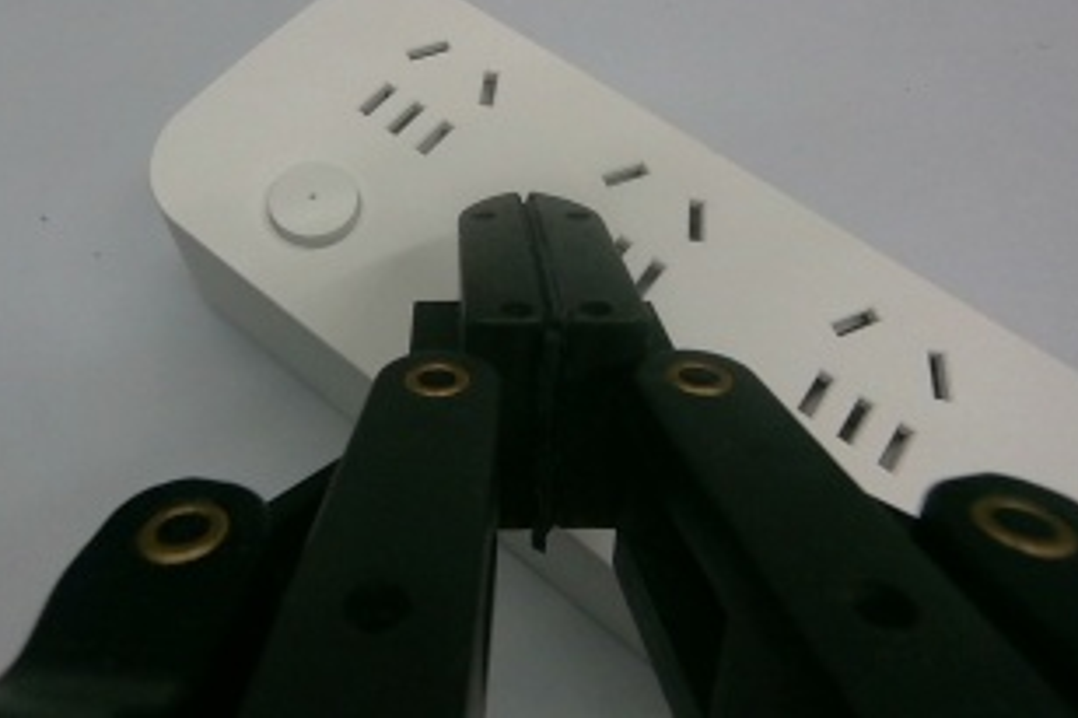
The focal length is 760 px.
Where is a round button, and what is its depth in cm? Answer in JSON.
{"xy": [313, 194], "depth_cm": 11.9}
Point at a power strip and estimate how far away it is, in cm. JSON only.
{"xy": [393, 113], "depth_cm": 12.9}
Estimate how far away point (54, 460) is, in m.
0.13
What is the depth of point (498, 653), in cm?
12.0
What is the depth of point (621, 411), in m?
0.08
